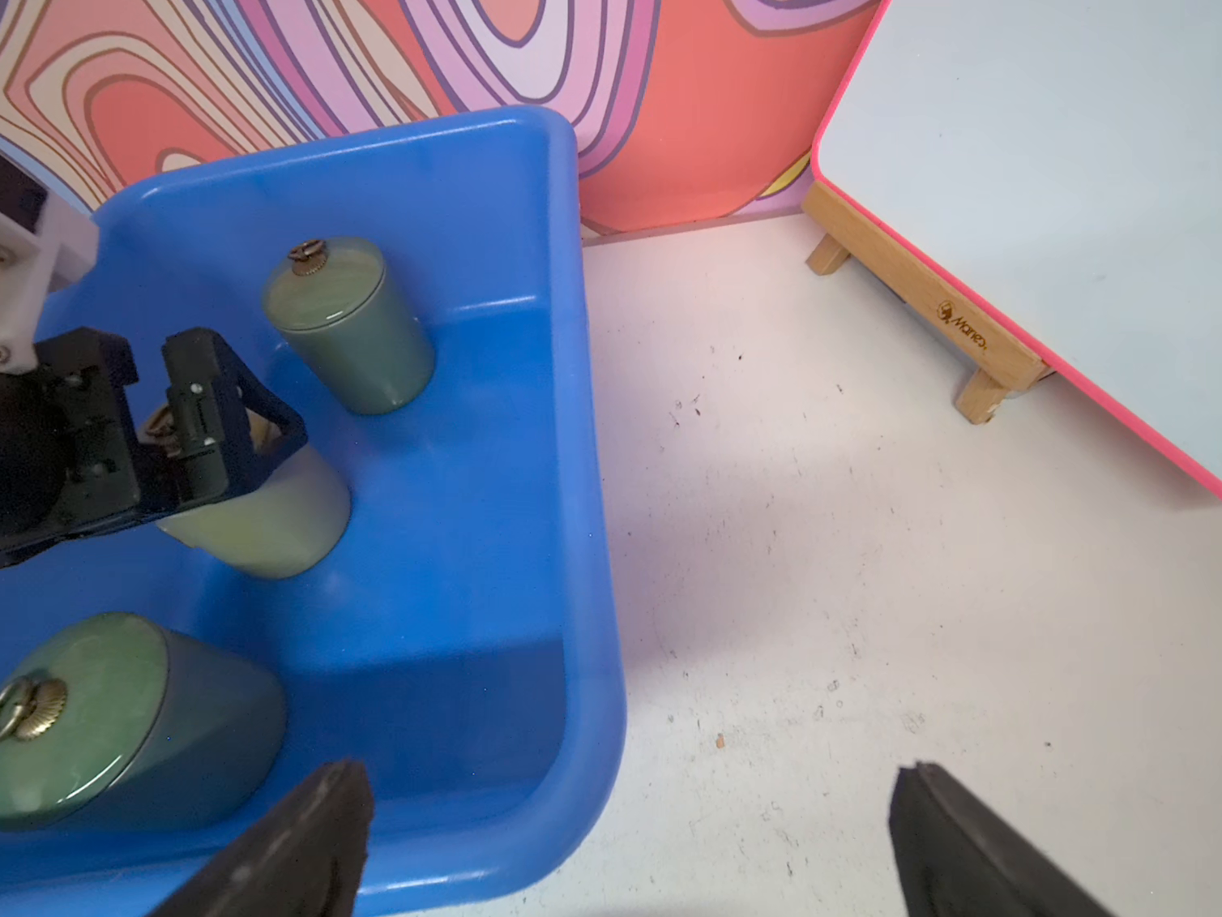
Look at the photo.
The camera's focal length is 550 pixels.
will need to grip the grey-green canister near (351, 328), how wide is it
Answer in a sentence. The width of the grey-green canister near (351, 328) is 77 mm.
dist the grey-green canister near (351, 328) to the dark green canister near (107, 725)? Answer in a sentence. The distance from the grey-green canister near (351, 328) to the dark green canister near (107, 725) is 226 mm.
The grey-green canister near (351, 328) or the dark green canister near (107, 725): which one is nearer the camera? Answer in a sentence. Comparing the grey-green canister near (351, 328) and the dark green canister near (107, 725), the smaller distance from the camera belongs to the dark green canister.
